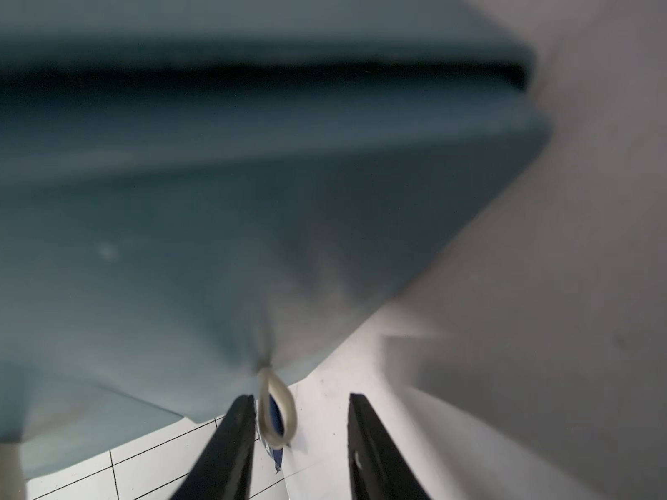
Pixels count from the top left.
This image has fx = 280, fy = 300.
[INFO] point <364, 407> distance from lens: 9 centimeters
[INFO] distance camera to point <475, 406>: 7 centimeters
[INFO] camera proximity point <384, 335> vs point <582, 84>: Point <582, 84>
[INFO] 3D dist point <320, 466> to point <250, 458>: 17 centimeters
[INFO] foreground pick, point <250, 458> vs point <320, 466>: Point <250, 458>
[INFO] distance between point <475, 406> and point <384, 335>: 4 centimeters
